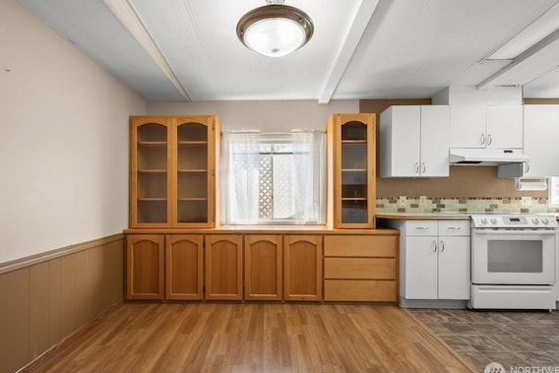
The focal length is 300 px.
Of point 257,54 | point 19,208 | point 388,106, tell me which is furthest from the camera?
point 388,106

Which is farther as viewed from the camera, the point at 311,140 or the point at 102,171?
the point at 311,140

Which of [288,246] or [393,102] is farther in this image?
[393,102]

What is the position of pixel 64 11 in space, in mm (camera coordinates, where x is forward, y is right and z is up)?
(1866, -1339, 1090)

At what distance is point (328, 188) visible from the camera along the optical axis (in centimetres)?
357

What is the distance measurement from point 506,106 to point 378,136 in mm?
1298

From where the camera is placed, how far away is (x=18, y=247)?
1.82 meters

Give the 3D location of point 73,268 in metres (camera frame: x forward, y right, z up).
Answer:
(2.31, -1.59, -0.63)

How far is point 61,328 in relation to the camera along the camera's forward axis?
2.20 m

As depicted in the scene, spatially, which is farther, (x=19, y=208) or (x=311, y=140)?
(x=311, y=140)

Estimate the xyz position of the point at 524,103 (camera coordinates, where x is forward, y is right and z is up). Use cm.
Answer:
(365, 288, 97)

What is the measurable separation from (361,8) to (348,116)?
1.43 meters

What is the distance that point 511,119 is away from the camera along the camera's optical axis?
3.26 m

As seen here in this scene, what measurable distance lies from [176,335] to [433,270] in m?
2.43

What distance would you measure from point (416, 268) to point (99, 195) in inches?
121

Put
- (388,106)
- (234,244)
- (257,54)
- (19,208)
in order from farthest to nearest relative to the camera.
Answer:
(388,106) → (234,244) → (257,54) → (19,208)

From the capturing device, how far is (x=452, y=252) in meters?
3.02

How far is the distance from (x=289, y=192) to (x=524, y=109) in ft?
8.63

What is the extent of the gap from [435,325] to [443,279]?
1.74 ft

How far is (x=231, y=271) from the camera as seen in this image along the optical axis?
3.12 meters

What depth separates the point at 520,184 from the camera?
137 inches

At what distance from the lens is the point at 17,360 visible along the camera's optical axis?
1.82 meters

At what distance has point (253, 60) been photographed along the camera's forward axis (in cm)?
270
